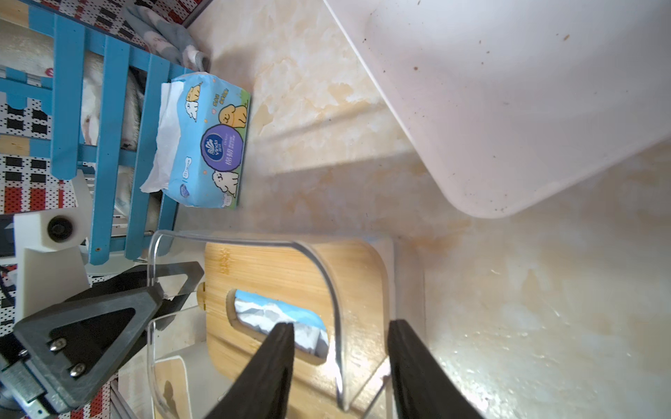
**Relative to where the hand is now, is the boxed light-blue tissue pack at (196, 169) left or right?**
left

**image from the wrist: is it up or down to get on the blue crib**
up

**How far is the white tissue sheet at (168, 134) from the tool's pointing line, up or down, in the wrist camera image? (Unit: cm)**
3.3 centimeters up

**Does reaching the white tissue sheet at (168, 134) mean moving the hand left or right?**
left

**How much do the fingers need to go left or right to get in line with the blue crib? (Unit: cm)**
31.2 centimeters to the left

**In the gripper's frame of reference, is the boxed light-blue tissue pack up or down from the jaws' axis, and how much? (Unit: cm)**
0.7 centimeters up

